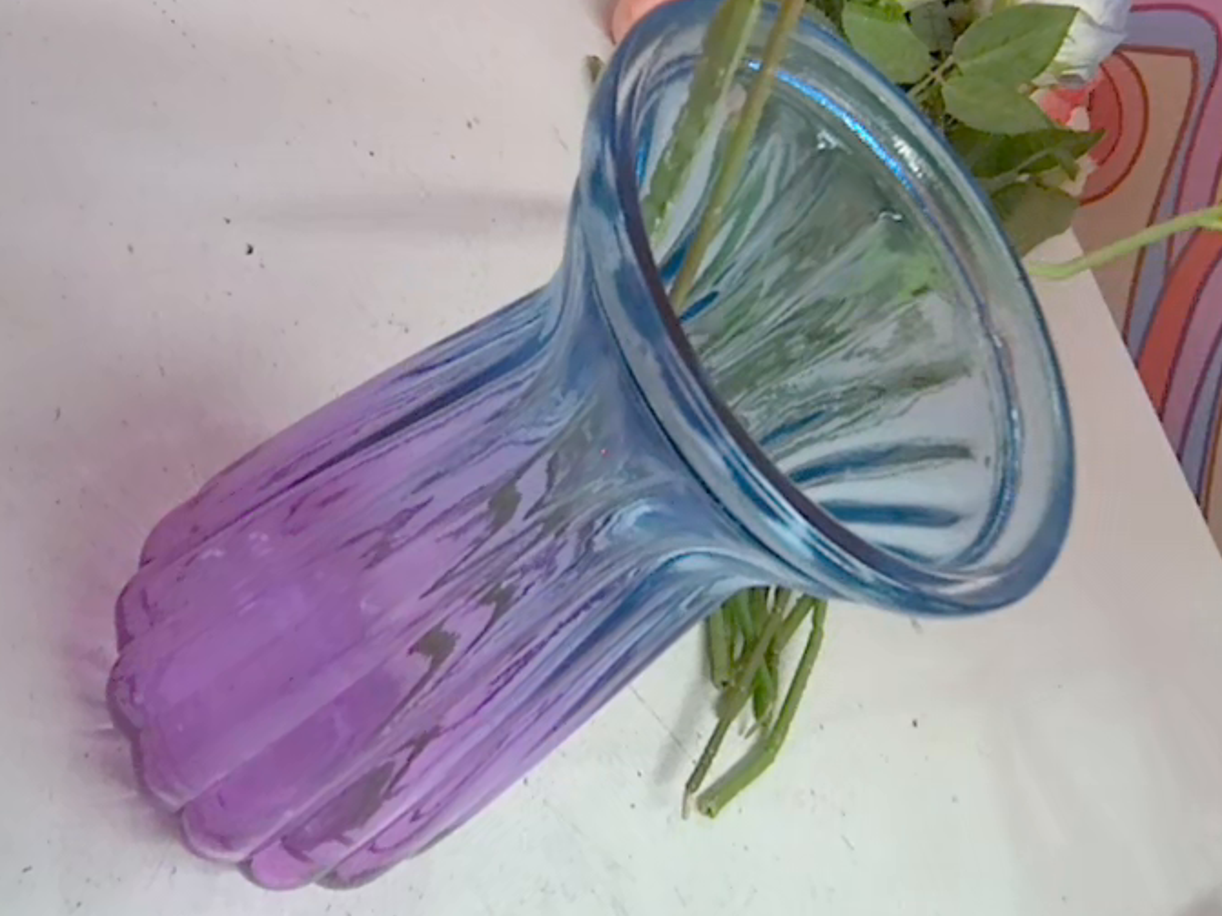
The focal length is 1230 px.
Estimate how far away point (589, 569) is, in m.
0.210
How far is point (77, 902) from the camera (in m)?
0.290
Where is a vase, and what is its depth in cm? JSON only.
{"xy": [458, 552], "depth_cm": 22.3}
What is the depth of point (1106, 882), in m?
0.530
